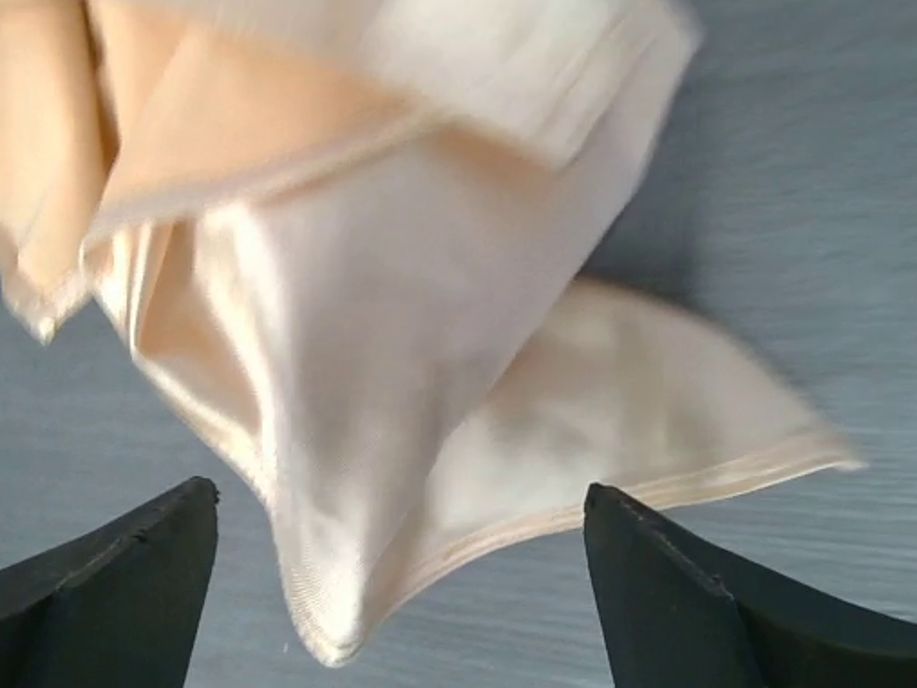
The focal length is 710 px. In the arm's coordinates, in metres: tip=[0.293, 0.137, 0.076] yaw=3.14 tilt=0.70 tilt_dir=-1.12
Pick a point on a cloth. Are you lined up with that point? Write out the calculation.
Cloth: at (331, 200)
Spot straight below the gripper: (418, 482)
Gap right in the picture ≈ -0.021 m
Gap up in the picture ≈ 0.061 m
Picture right, in the arm's axes = (cos(yaw), sin(yaw)) = (cos(3.14), sin(3.14)) = (-1.000, 0.002)
Picture up, in the arm's axes = (-sin(yaw), cos(yaw)) = (-0.002, -1.000)
Move = gap right * picture right + gap up * picture up = -0.021 * (-1.000, 0.002) + 0.061 * (-0.002, -1.000) = (0.021, -0.061) m
Goal = tip + move = (0.293, 0.137) + (0.021, -0.061) = (0.314, 0.076) m
Distance to move = sqrt(0.021^2 + (-0.061)^2) = 0.065 m
Lined up (within 0.02 m)? 0.065 >= 0.02, so no
